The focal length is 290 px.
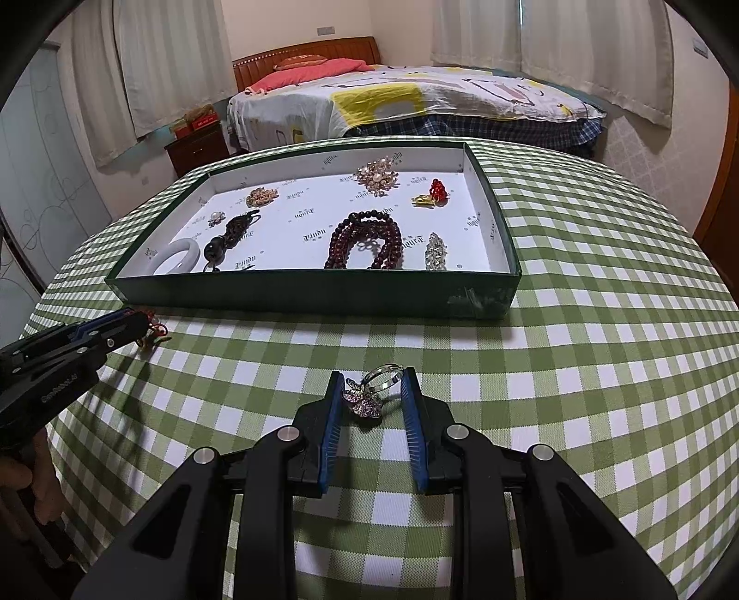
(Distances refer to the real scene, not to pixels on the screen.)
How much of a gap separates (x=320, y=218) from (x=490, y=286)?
0.17 metres

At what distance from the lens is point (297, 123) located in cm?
61.8

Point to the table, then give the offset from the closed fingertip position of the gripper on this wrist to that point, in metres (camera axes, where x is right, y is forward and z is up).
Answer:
(601, 323), offset (0.143, 0.008, 0.027)

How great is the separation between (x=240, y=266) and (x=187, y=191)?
0.19m

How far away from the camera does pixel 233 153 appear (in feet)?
6.54

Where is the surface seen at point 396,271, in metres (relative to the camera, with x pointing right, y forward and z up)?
(0.010, 0.129, 0.017)

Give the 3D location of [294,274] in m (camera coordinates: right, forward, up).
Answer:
(-0.040, 0.139, 0.017)

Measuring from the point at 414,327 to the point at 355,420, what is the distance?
0.06m

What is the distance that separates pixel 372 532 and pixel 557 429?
3.75 inches

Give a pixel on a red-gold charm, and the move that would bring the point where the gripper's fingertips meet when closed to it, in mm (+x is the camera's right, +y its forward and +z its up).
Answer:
(432, 194), offset (51, 104, 138)

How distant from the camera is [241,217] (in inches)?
9.45

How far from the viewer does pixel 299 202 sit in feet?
0.87

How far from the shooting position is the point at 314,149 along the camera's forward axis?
28.3 cm

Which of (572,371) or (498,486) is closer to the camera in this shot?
(498,486)

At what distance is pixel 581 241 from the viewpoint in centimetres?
19.1

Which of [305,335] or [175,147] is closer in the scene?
[305,335]

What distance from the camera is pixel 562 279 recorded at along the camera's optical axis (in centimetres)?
16.5

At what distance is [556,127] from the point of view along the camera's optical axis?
0.77 metres

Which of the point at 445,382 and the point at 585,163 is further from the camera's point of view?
the point at 585,163
